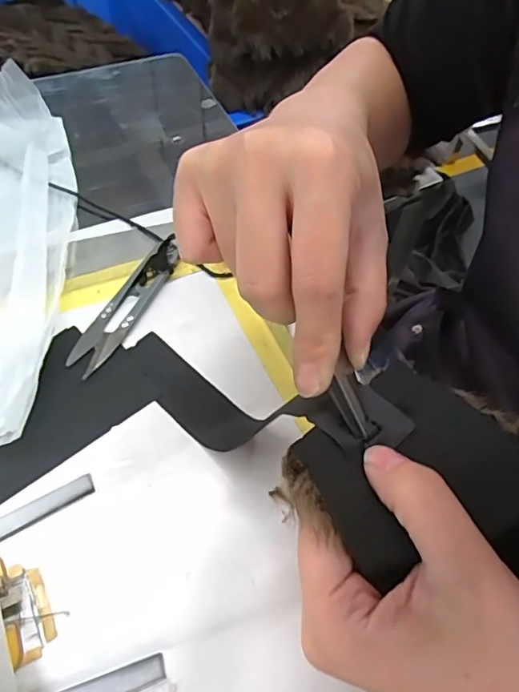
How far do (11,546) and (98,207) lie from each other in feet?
0.751

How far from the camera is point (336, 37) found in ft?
1.797

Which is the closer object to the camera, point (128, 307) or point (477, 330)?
point (128, 307)

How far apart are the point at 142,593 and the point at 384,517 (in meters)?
0.123

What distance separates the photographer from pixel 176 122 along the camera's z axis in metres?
0.435

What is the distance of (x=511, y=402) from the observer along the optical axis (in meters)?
0.330

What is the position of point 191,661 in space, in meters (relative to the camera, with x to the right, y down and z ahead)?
(-0.029, 0.133, 0.224)

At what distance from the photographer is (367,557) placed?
17.7cm

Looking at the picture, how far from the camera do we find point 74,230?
357 mm

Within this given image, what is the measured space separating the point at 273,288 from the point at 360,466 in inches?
2.76

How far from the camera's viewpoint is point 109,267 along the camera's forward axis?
1.120 ft

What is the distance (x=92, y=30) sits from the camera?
0.755 metres

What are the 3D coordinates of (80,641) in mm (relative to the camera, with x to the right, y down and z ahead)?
(-76, 126, 226)

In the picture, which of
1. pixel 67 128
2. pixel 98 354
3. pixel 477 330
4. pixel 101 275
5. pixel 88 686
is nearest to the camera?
pixel 88 686

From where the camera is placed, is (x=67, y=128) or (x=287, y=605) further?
(x=67, y=128)

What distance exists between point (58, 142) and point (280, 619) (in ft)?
1.181

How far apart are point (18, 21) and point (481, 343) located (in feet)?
2.529

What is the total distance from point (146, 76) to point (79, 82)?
5.6cm

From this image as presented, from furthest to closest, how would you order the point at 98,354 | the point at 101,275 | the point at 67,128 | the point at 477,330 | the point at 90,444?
the point at 67,128 → the point at 477,330 → the point at 101,275 → the point at 98,354 → the point at 90,444

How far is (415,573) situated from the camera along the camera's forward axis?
6.85 inches

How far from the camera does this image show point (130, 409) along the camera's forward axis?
287 millimetres

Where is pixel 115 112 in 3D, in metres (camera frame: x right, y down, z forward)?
(-0.116, -0.189, 0.430)

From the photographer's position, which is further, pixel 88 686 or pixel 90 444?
pixel 90 444
